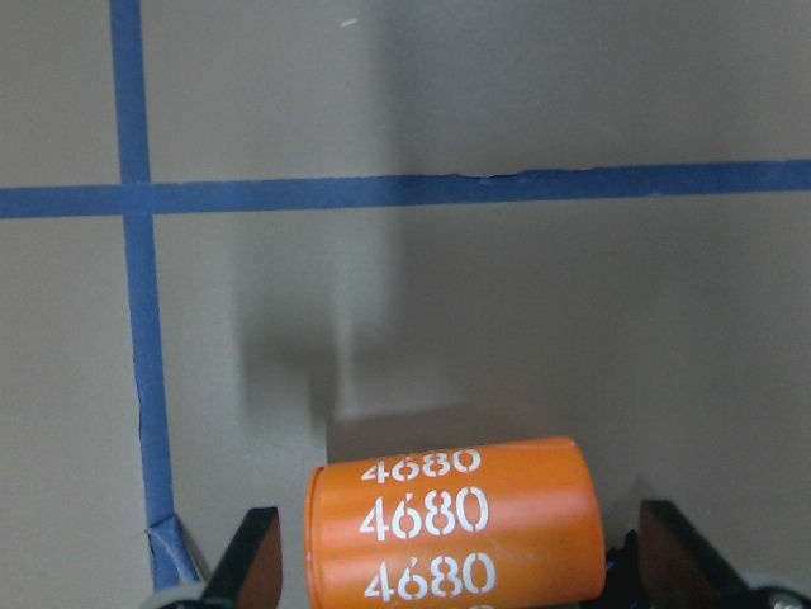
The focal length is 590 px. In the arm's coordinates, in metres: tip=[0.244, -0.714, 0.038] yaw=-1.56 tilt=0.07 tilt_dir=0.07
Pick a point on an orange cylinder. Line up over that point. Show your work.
Orange cylinder: pixel (477, 527)
Going straight down, the gripper lands at: (454, 517)
Offset right in the image ≈ 0.005 m
Offset up in the image ≈ 0.005 m
Image right, in the arm's axes = (cos(yaw), sin(yaw)) = (cos(-1.56), sin(-1.56)) = (0.011, -1.000)
Image up, in the arm's axes = (-sin(yaw), cos(yaw)) = (1.000, 0.011)
Move = offset right · image right + offset up · image up = 0.005 · (0.011, -1.000) + 0.005 · (1.000, 0.011) = (0.005, -0.005) m
Goal = tip + move = (0.244, -0.714) + (0.005, -0.005) = (0.249, -0.719) m
Length of the move = √(0.005² + (-0.005)²) = 0.007 m
Lined up before the move (within 0.02 m)? 0.007 < 0.02, so yes
